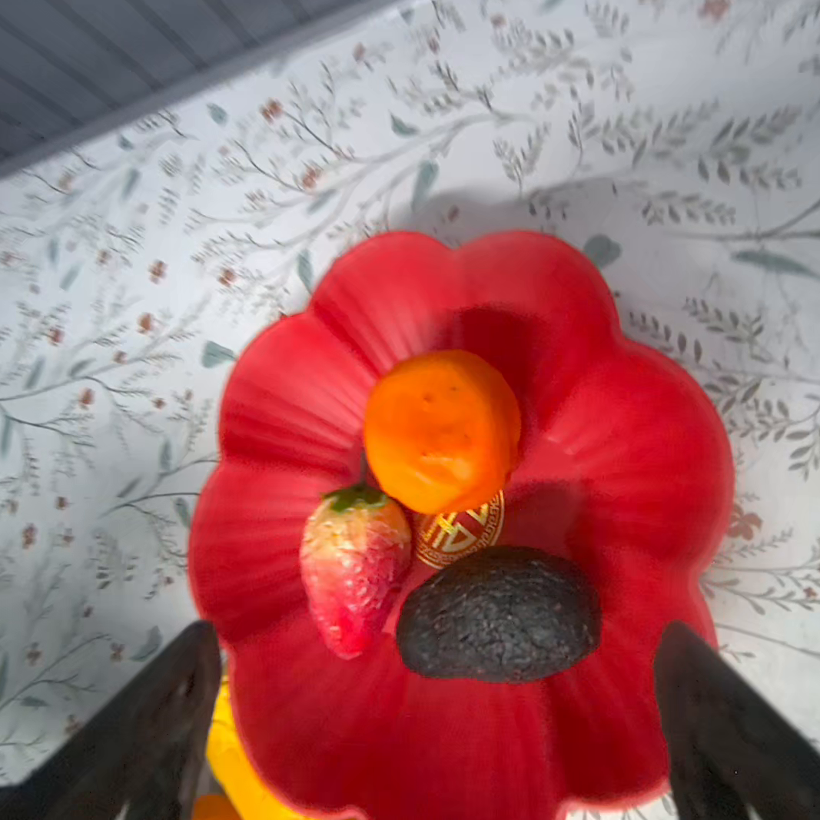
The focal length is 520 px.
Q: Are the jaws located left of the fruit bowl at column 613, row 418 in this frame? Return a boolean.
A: true
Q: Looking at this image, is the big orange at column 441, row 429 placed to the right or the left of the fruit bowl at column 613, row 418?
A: left
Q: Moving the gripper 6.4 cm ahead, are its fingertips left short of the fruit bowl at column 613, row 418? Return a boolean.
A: true
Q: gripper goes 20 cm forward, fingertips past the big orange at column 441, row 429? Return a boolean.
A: true
